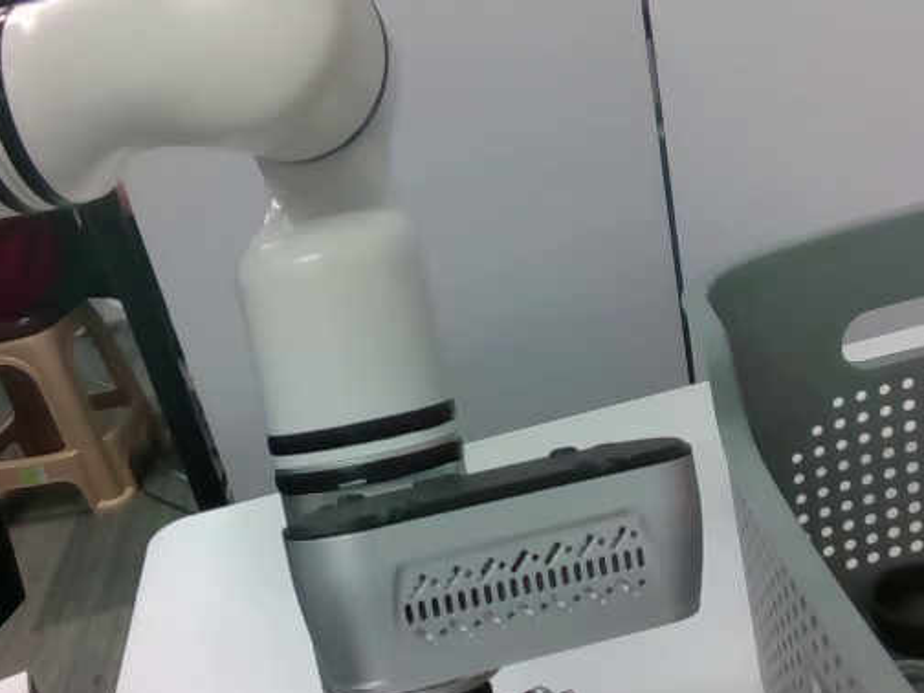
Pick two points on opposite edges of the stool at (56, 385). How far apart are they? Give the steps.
Actual span ≈ 43.4 cm
Edges: (36, 315), (92, 509)
Apparent span = √((92 − 36)² + (509 − 315)²) = 202 px
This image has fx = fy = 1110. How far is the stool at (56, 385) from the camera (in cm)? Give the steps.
Depth = focal length × actual span / apparent span = 1110 × 43.4 / 202 = 238.5 cm
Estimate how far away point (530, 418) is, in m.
0.901
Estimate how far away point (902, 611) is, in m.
0.505
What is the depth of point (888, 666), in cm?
28.3
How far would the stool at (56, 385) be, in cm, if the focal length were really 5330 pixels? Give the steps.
Depth = focal length × actual span / apparent span = 5330 × 43.4 / 202 = 1145.2 cm
